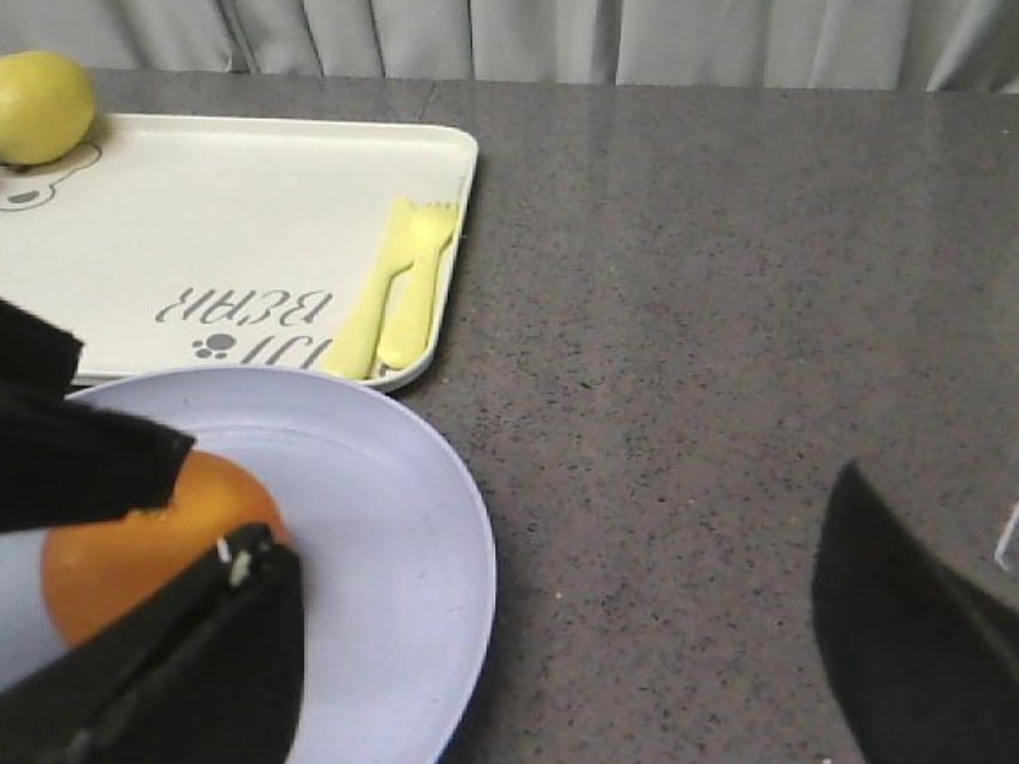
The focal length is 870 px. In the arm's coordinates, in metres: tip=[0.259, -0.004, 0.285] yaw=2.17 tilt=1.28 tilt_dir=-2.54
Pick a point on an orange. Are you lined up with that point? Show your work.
Orange: at (170, 527)
Where the gripper would land if it went straight down: below the picture
Error right in the picture ≈ -0.116 m
Error up in the picture ≈ 0.102 m
Picture right, in the arm's axes = (cos(yaw), sin(yaw)) = (cos(2.17), sin(2.17)) = (-0.564, 0.826)
Picture up, in the arm's axes = (-sin(yaw), cos(yaw)) = (-0.826, -0.564)
Move = error right × picture right + error up × picture up = -0.116 × (-0.564, 0.826) + 0.102 × (-0.826, -0.564) = (-0.019, -0.153) m
Target = tip + move = (0.259, -0.004) + (-0.019, -0.153) = (0.240, -0.157) m
Distance to move = √((-0.019)² + (-0.153)²) = 0.154 m
Lined up (within 0.02 m)? 0.154 ≥ 0.02, so no
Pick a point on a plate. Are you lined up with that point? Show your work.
Plate: at (398, 520)
Where the gripper would land if it went straight down: below the picture
Error right in the picture ≈ -0.060 m
Error up in the picture ≈ 0.150 m
Picture right, in the arm's axes = (cos(yaw), sin(yaw)) = (cos(2.17), sin(2.17)) = (-0.564, 0.826)
Picture up, in the arm's axes = (-sin(yaw), cos(yaw)) = (-0.826, -0.564)
Move = error right × picture right + error up × picture up = -0.060 × (-0.564, 0.826) + 0.150 × (-0.826, -0.564) = (-0.090, -0.134) m
Target = tip + move = (0.259, -0.004) + (-0.090, -0.134) = (0.169, -0.138) m
Distance to move = √((-0.090)² + (-0.134)²) = 0.161 m
Lined up (within 0.02 m)? 0.161 ≥ 0.02, so no
